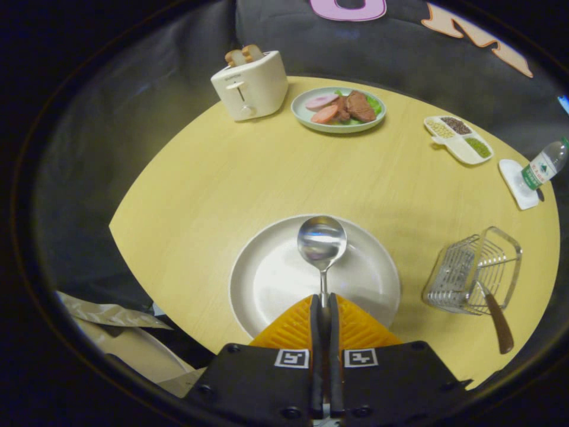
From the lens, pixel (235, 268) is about 0.238 metres away.
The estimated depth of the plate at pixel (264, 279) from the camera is 0.244 metres.
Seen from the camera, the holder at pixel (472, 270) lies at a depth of 0.105 metres.
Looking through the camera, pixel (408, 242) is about 0.223 metres away.
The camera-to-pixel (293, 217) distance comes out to 0.246 metres.
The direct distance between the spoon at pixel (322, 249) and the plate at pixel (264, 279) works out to 0.126 metres.
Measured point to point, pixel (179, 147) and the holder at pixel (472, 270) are 0.659 metres apart.
